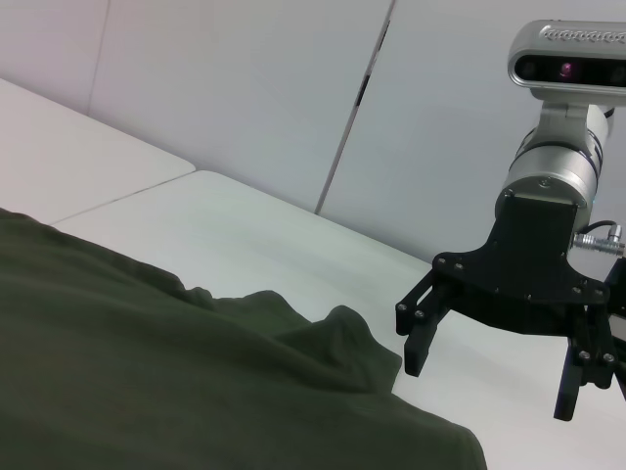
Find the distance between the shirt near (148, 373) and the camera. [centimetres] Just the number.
40.6
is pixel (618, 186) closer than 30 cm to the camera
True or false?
false
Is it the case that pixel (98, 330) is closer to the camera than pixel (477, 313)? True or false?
false
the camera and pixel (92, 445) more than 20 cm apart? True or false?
true
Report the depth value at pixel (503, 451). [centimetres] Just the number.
46.8
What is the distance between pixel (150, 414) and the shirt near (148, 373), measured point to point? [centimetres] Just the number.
3.6
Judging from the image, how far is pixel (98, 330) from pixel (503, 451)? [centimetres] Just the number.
32.1
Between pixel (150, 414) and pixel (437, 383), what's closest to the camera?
pixel (150, 414)
